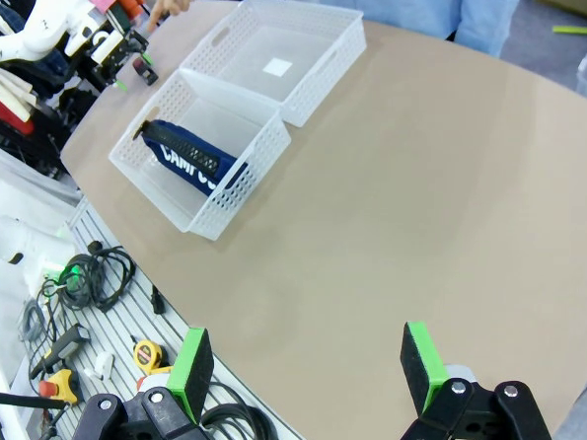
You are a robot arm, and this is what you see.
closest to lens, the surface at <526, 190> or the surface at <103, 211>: The surface at <526, 190>.
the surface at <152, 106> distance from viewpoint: 0.618 m.
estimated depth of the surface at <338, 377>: 0.387 m.
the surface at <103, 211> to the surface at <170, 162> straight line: 0.224 m.
